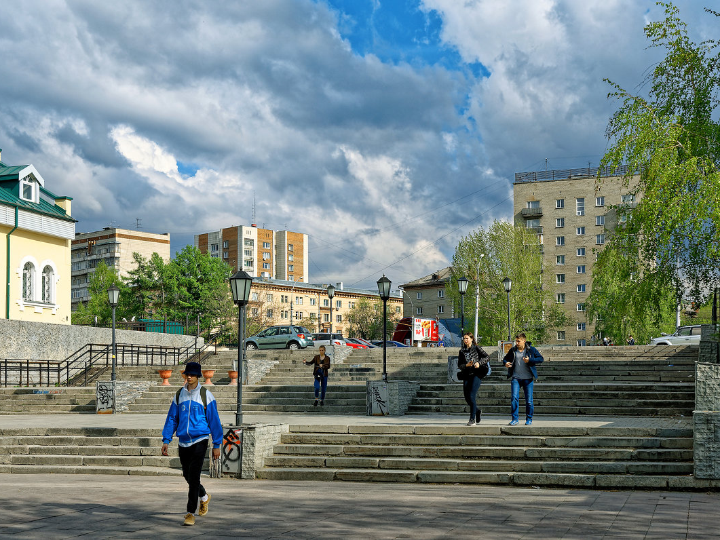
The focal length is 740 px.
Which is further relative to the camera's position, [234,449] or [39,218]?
[39,218]

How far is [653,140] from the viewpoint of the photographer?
51.2 feet

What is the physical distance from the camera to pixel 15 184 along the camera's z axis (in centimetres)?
3773

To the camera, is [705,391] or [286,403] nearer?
[705,391]

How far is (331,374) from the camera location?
27.3 meters

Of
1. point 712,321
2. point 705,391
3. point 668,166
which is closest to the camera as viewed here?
point 705,391

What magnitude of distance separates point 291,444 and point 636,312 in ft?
28.6

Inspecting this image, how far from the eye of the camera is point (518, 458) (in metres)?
12.1

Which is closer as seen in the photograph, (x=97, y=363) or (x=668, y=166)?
(x=668, y=166)

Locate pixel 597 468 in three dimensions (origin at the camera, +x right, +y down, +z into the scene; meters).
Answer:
(3.67, 3.07, 11.36)

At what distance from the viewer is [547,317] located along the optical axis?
60100 millimetres

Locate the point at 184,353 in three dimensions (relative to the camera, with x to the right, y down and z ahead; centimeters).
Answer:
(-785, 373, 3313)

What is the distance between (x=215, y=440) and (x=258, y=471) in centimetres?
417

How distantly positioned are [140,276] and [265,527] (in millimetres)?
59197

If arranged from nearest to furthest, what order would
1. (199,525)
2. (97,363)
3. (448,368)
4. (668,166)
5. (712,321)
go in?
(199,525), (668,166), (712,321), (448,368), (97,363)

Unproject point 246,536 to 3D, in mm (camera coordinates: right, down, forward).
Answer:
(-1130, 2656, 7357)

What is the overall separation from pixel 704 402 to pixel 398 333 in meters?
43.2

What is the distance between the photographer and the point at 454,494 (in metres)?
10.3

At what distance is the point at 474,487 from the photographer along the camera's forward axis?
11182mm

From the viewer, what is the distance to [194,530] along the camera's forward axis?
300 inches

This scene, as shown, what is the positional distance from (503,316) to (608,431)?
44465 mm

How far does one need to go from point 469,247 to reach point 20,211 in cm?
3259

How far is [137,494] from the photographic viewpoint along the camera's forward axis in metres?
10.3
